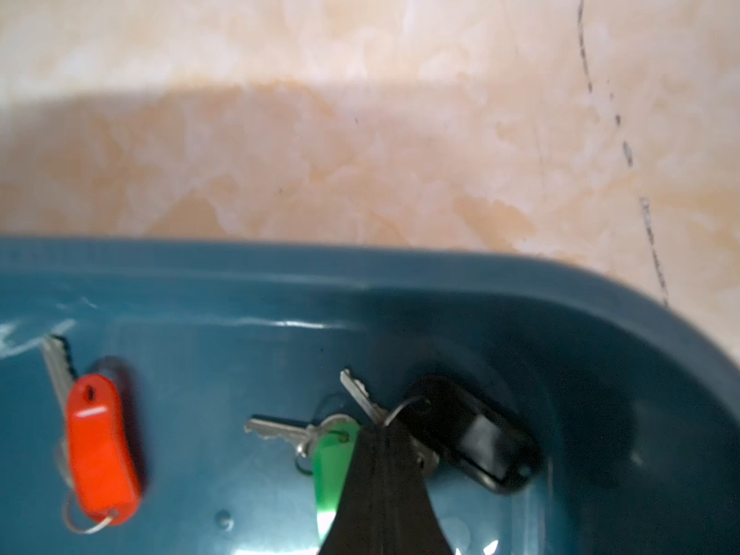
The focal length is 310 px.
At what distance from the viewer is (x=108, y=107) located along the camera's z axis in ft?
0.418

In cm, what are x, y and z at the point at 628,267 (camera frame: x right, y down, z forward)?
(9.1, -0.3, 10.6)

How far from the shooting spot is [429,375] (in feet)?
0.347

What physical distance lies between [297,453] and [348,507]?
50mm

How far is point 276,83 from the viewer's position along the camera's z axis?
12.1 cm

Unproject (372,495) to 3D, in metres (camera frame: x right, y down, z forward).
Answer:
(0.001, 0.045, 0.070)

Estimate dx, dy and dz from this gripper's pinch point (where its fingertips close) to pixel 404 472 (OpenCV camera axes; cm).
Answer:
(0.5, -0.5, -2.0)

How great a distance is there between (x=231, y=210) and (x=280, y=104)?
0.043m

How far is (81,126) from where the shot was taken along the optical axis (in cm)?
12.8

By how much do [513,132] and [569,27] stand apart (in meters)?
0.043

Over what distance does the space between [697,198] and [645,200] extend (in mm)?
18

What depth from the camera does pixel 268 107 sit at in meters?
0.121

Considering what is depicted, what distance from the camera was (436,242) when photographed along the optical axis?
0.113m

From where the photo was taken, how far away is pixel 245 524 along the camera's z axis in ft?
0.369

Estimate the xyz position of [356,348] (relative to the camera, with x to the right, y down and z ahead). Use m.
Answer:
(-0.005, 0.023, 0.110)

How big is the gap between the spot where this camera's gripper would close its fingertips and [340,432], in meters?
0.017

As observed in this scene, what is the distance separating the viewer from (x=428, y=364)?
4.23 inches

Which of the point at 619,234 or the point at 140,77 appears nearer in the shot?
the point at 619,234

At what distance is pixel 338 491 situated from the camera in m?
0.102

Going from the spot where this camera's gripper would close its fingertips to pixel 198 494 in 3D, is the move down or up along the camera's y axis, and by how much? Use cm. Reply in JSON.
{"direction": "down", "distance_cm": 2.3}

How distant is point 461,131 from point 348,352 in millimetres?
86

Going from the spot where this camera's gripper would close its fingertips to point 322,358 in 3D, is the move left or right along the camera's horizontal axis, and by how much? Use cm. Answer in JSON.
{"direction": "left", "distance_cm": 2.0}

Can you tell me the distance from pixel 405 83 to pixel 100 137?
0.123 metres
